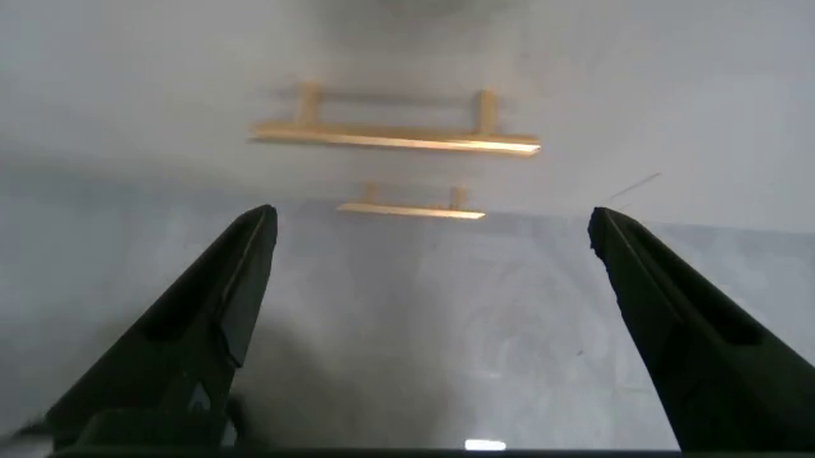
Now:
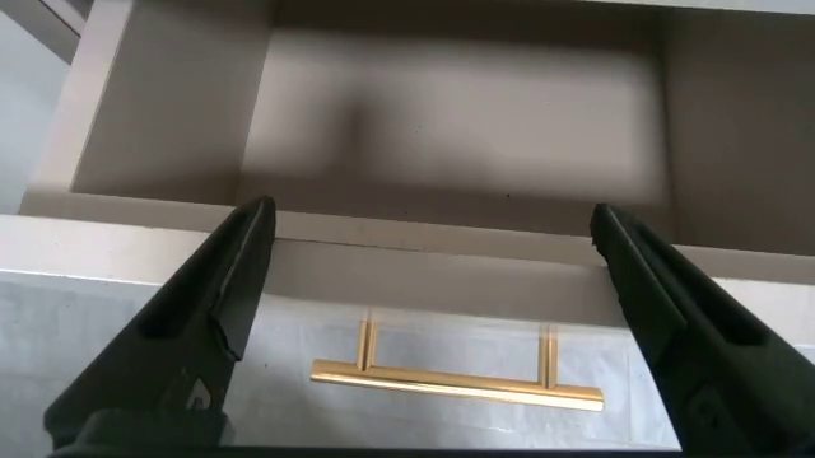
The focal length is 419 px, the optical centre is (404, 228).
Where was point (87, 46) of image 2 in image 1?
out of view
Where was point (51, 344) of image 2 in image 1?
[45, 291]
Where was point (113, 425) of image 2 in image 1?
on the gripper
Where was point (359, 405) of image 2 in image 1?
[341, 348]
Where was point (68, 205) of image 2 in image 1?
out of view
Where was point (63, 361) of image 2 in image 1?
[58, 308]
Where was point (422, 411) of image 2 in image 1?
[402, 355]
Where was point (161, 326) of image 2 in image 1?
on the gripper
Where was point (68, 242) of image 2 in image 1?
out of view
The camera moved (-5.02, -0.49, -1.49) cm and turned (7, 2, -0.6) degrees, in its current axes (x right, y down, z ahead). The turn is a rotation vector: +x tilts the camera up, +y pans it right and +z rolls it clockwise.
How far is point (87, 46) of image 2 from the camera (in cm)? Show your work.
In image 1: out of view, so can't triangulate
Depth ≈ 20.4 cm
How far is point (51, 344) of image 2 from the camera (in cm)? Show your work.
In image 1: (45, 291)
Lens distortion: small
Without the rotation = (45, 291) rotated by (-7, -2, 0.6) degrees = (8, 343)
Shift in x = 8 - 51 = -43 px
Pixels from centre = 8 - 404 = -396 px
Depth = (focal length · move right - pixels from centre · move ahead) / shift = (419 · (-5.02) - (-396) · (-1.49)) / (-43) = (-2103.38 - 590.04) / (-43) = -2693.42 / (-43) = 62.6 cm
